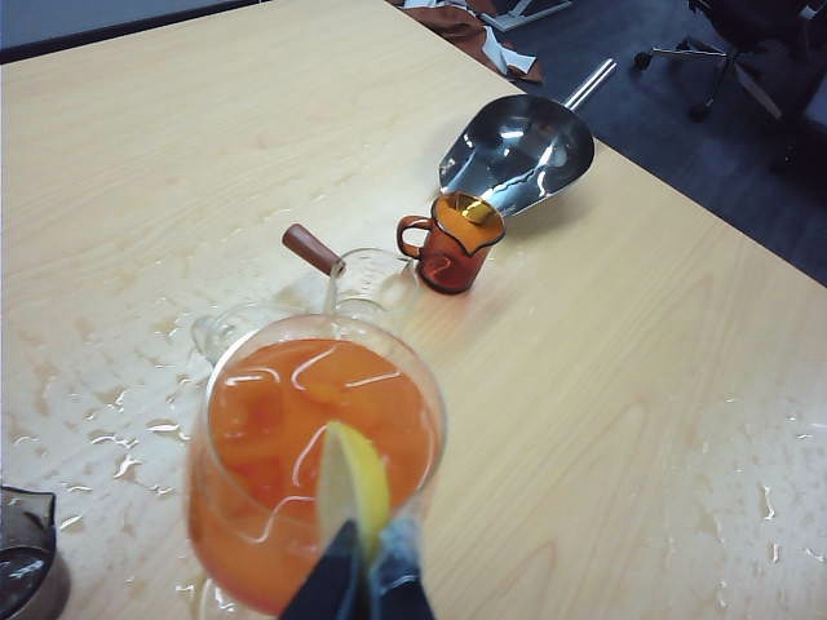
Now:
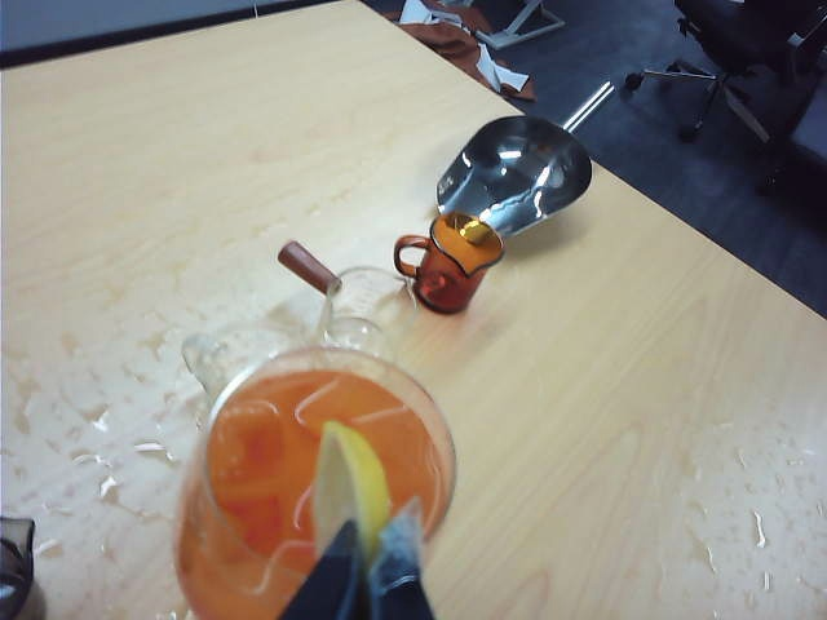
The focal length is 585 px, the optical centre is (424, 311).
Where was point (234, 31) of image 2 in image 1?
[236, 19]
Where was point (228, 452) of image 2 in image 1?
[230, 416]
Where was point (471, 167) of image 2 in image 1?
[472, 147]
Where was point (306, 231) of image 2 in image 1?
[310, 215]
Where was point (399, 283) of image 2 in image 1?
[402, 264]
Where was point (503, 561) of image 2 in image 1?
[509, 532]
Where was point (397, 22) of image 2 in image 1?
[401, 7]
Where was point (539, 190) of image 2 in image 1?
[542, 169]
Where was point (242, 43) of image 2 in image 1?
[244, 31]
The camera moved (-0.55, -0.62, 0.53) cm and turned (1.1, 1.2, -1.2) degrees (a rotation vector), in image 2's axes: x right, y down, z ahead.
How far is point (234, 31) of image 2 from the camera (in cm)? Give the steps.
Same point in image 1: (236, 19)
Lens distortion: small
Corrected for the turn = (236, 19) rotated by (-1.1, -1.2, 1.2) degrees = (230, 27)
Disparity in x = 230 - 234 = -4 px, too small to triangulate
Depth ≈ 63.8 cm
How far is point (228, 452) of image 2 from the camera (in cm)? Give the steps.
Same point in image 1: (230, 416)
Lens distortion: small
Corrected for the turn = (230, 416) rotated by (-1.1, -1.2, 1.2) degrees = (213, 424)
Disparity in y = 424 - 452 = -28 px
Pixels from centre = 424 - 311 = 113 px
Depth = (focal length · move down - pixels from centre · move ahead) / disparity = (585 · (-0.62) - 113 · 0.53) / (-28) = (-362.7 - 59.89) / (-28) = -422.59 / (-28) = 15.1 cm
